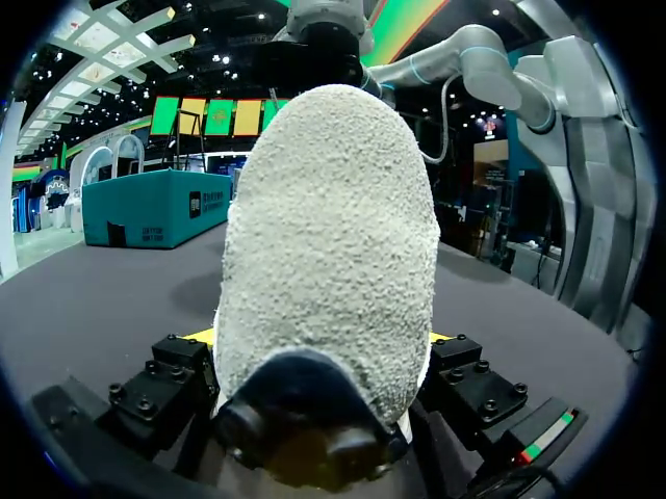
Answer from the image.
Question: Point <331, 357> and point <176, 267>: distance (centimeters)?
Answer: I'd say 28.4 cm.

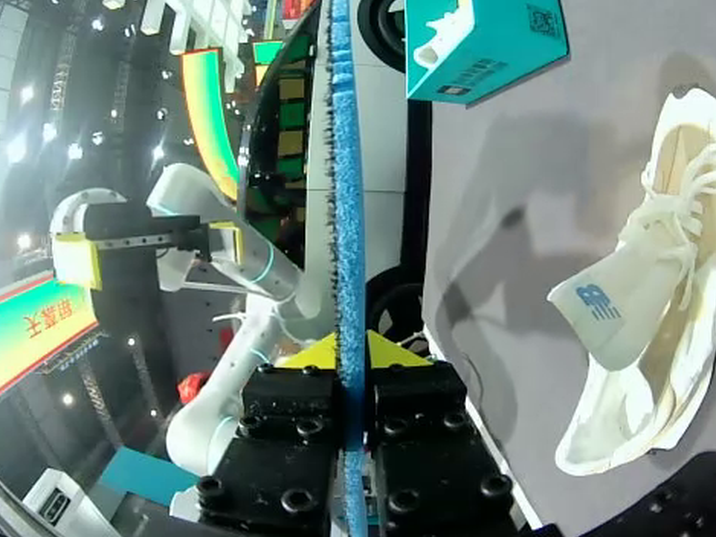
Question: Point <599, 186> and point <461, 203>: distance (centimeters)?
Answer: I'd say 43.2 cm.

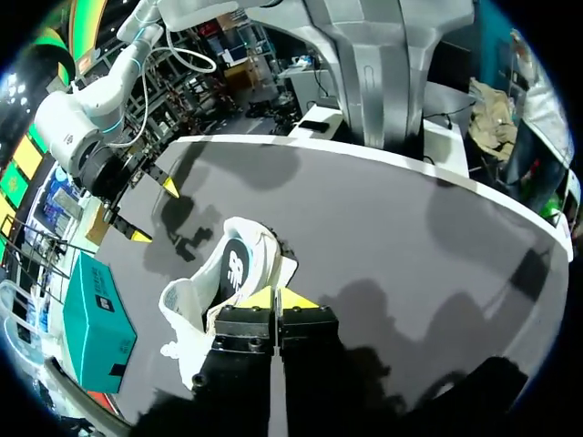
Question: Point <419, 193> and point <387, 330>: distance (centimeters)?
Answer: I'd say 23.9 cm.

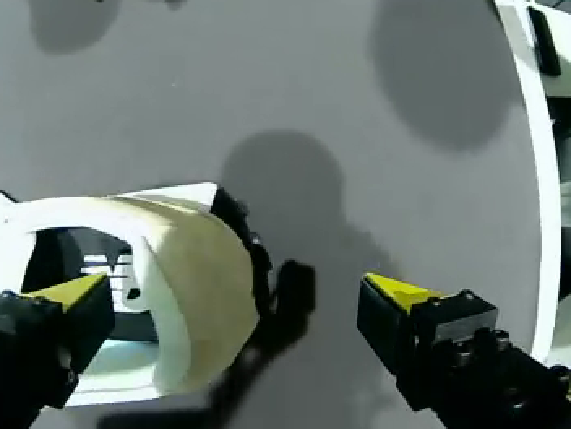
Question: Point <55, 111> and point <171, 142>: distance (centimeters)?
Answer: I'd say 8.5 cm.

